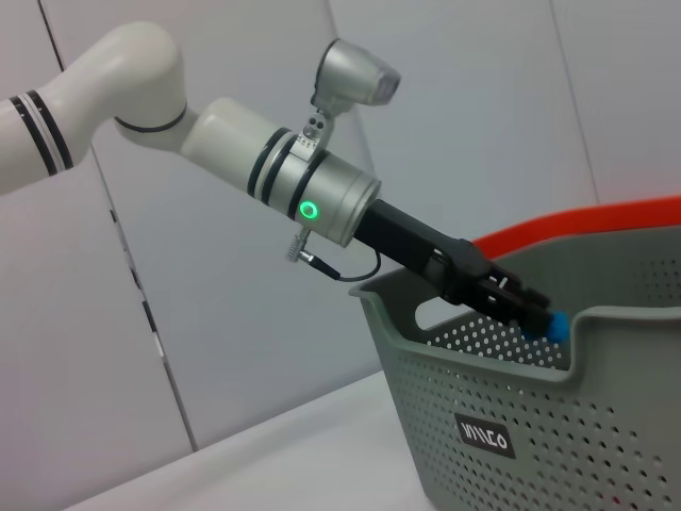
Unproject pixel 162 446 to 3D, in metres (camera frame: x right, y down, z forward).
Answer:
(-0.253, 0.259, 0.889)

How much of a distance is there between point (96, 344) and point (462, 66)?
586 mm

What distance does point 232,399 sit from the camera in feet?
3.012

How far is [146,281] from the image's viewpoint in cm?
88.2

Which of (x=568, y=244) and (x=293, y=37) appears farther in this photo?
(x=293, y=37)

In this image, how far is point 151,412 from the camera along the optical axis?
0.885m

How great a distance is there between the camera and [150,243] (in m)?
0.883

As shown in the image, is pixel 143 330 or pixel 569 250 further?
pixel 143 330

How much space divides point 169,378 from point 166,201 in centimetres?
24.4

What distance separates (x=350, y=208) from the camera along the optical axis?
51.5 cm

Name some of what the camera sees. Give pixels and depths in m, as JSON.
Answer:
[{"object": "blue block", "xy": [555, 324], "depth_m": 0.544}]

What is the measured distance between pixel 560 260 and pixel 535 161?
0.382 ft

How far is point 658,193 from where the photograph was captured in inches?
22.29

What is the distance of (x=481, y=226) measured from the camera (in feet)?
2.617

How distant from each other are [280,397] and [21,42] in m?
0.584

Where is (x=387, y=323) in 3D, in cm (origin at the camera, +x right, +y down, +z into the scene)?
(3.1, 5.0, 49.4)

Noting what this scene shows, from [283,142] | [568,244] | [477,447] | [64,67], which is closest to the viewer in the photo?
[477,447]

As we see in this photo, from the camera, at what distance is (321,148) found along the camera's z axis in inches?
20.86
